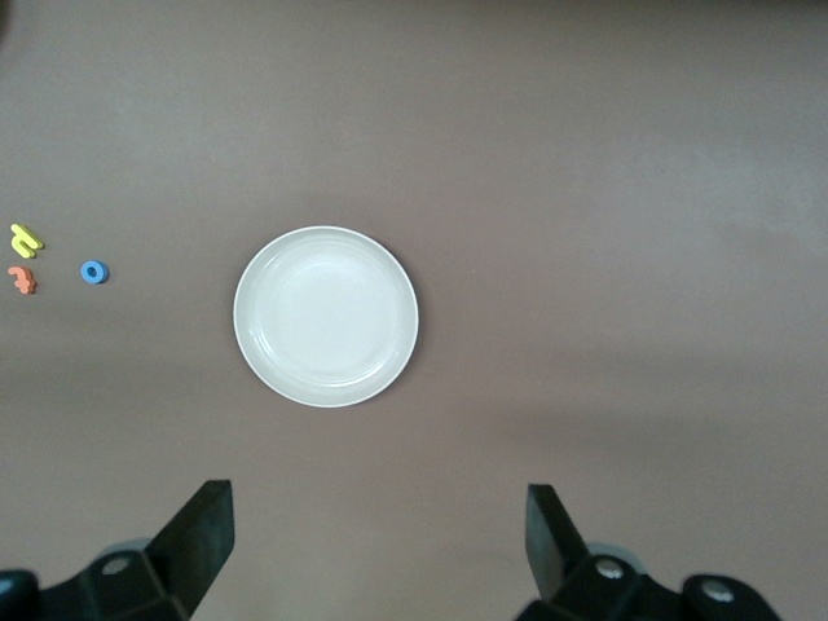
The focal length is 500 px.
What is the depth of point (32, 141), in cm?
53.1
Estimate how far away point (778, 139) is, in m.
0.520
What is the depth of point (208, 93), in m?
0.520
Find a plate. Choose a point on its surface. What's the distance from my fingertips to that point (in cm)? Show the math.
Where the fingertips would meet: pixel (384, 494), depth ~ 16.4 cm
Plate: pixel (326, 320), depth ~ 55.5 cm
Ahead = object depth - fingertip depth = 55.5 - 16.4 = 39.1 cm
Right of the fingertips ~ -8.9 cm
Down from the fingertips ~ -5.1 cm
Straight-line distance = sqrt(ahead**2 + right**2 + down**2) = sqrt(39.1**2 + (-8.9)**2 + (-5.1)**2) = 40.4 cm
